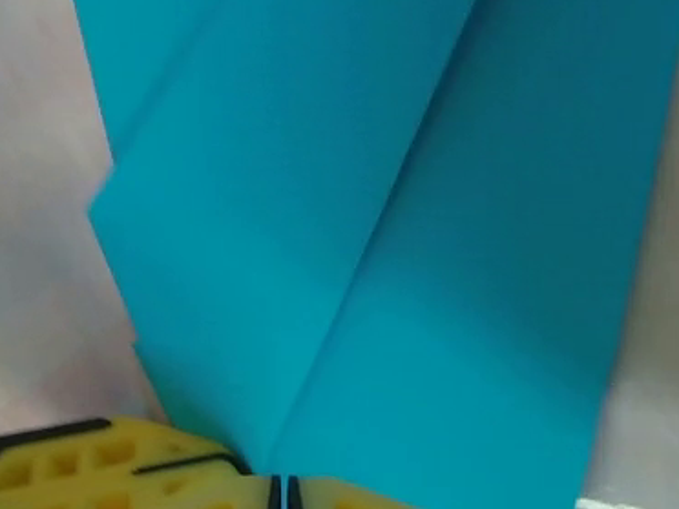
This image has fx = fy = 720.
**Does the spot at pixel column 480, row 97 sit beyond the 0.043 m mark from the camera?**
yes

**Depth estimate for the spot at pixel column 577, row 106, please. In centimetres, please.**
Depth: 8.0 cm.

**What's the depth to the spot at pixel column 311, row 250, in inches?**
It's about 4.5 in away.

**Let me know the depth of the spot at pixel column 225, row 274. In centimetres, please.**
Looks like 13.1 cm.

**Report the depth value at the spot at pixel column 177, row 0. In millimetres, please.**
Close to 105 mm.

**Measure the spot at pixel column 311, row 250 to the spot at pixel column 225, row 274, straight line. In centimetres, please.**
~2.3 cm

